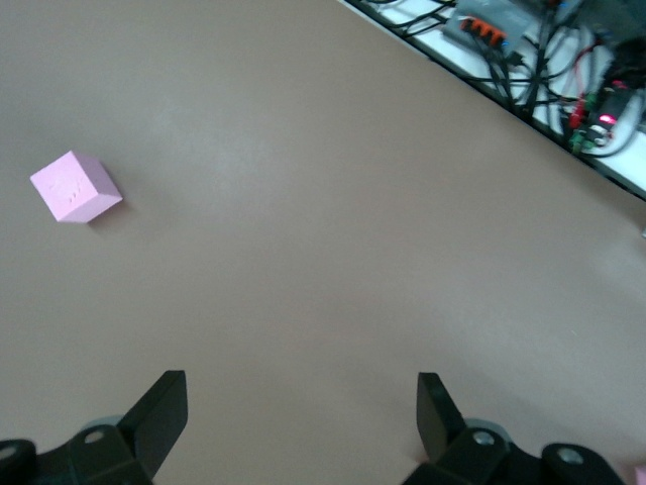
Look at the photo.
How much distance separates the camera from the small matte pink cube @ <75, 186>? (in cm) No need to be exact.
47
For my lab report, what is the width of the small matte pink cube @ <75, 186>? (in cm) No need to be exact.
8
